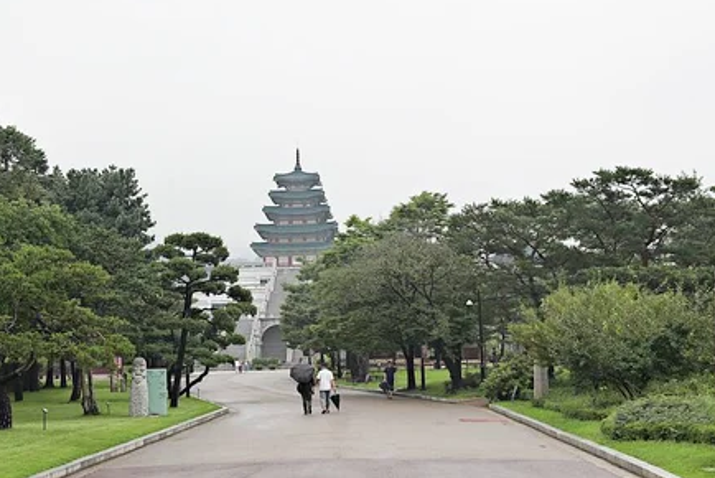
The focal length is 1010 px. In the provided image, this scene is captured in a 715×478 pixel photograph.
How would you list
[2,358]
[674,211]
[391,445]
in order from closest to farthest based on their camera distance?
[391,445] < [2,358] < [674,211]

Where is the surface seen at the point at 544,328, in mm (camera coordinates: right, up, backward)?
(4932, -2374, -26937)

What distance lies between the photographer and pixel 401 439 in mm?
21646

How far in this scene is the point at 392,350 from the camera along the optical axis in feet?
160

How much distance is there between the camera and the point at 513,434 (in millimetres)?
23360

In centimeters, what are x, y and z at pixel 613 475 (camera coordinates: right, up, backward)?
(385, -356, -1538)

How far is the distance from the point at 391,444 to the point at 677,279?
1948 centimetres

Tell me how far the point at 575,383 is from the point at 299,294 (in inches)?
1832

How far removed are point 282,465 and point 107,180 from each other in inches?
1507

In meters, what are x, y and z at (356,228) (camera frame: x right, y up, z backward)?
(-0.06, 0.65, -61.55)

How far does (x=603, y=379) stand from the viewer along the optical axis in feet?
82.7

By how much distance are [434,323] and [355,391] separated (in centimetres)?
1106

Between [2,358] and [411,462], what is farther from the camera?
[2,358]

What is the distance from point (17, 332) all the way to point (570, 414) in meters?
13.9

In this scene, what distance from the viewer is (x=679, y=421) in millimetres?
18484

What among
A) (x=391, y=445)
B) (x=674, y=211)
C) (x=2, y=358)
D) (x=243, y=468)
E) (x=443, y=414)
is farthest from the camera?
(x=674, y=211)

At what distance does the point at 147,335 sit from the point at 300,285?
37003 millimetres

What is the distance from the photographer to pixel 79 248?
37796mm

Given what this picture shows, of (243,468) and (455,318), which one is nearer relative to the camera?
(243,468)

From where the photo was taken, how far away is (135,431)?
23524mm

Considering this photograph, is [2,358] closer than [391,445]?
No

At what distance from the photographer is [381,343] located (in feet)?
152

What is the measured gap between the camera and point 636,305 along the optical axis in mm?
25237
